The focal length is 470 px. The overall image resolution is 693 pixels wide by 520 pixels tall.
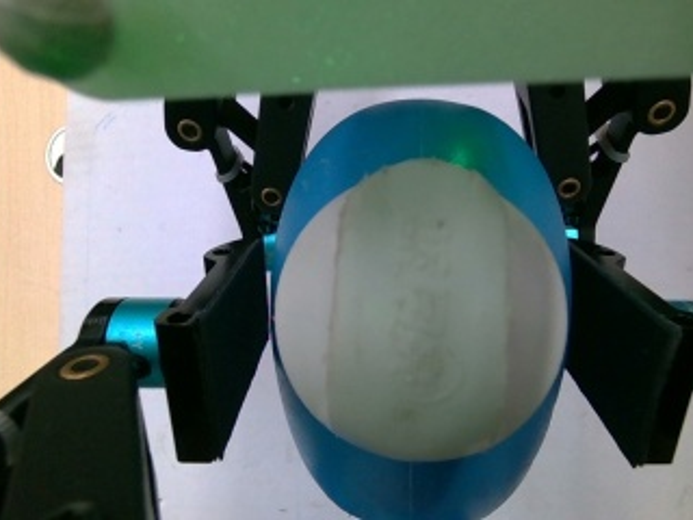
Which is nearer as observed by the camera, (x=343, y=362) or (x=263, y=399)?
(x=343, y=362)

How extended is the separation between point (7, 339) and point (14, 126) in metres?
0.191

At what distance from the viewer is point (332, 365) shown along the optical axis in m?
0.065

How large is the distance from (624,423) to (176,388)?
7.6 cm

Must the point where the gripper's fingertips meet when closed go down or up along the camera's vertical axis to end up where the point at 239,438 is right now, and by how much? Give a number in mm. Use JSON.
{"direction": "down", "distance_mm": 131}

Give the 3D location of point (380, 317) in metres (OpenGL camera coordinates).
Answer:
(0.005, -0.008, -0.063)

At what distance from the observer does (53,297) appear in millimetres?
414

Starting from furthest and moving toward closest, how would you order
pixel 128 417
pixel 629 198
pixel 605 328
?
pixel 629 198 → pixel 605 328 → pixel 128 417

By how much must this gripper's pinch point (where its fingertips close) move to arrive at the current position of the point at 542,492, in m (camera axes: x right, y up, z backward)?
(0.125, -0.159, -0.215)

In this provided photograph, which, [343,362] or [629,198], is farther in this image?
[629,198]

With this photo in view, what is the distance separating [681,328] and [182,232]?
1.190ft

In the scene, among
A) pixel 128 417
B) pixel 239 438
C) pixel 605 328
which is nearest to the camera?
pixel 128 417

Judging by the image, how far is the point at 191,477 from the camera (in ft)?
1.208

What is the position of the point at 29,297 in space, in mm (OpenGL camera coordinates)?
(-277, -33, -418)

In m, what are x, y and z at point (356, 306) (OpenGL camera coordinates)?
(0.001, -0.006, -0.063)

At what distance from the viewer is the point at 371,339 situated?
0.210 ft

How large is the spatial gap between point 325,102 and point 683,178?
267 mm

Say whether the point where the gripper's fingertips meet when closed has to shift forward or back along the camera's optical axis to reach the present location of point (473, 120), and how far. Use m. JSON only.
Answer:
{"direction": "back", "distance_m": 0.034}

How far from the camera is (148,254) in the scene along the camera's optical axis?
0.383m

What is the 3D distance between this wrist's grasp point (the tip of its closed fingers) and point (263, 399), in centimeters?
28.1

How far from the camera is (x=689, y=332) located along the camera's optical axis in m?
0.065

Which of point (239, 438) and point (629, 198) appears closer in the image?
point (629, 198)

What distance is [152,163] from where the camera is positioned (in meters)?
0.386

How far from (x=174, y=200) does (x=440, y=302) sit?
1.146 feet

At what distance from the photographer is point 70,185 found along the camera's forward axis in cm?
39.7

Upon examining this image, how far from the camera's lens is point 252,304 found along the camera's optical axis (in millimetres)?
98

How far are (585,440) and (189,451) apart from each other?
326mm
